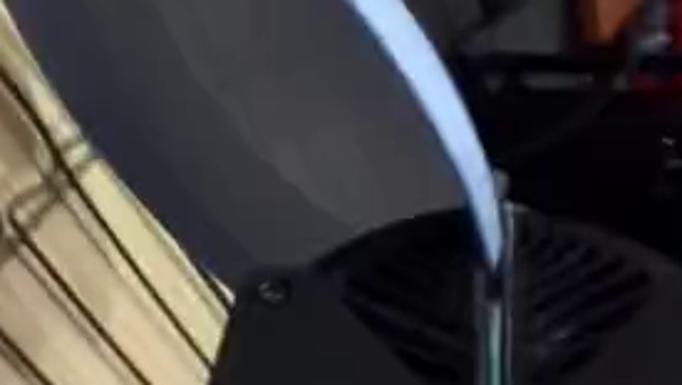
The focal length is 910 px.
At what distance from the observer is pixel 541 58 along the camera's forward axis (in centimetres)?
247.9

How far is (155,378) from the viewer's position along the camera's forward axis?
1.334 ft

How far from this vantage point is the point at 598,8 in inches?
64.40

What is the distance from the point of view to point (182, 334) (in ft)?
1.372
